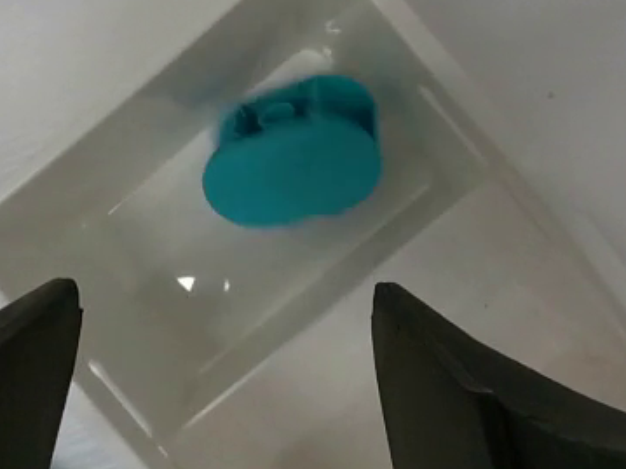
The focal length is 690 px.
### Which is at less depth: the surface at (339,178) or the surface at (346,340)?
surface at (339,178)

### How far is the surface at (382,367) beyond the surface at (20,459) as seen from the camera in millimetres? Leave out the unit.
30

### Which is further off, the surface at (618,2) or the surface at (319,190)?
surface at (618,2)

